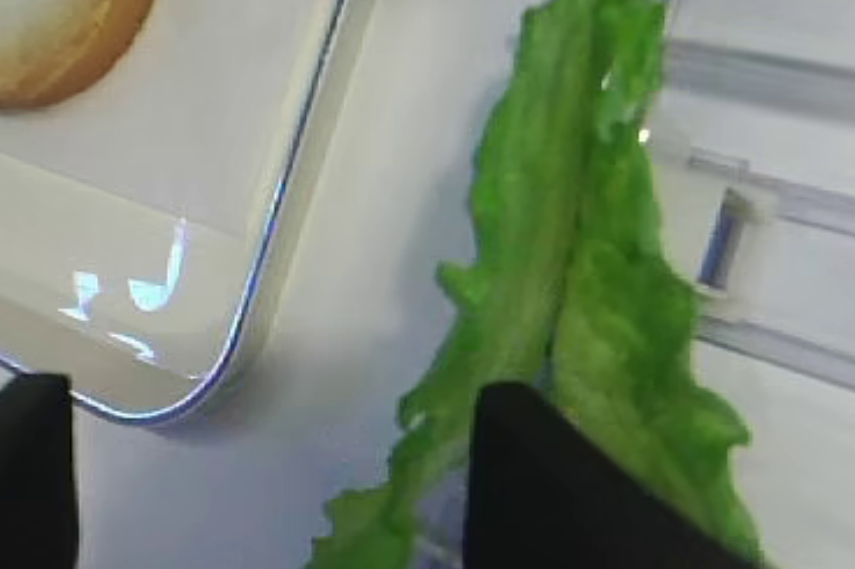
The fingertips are 13.2 centimetres off the table.
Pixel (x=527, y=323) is 9.1 centimetres above the table.
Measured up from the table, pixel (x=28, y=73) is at 2.0 centimetres.
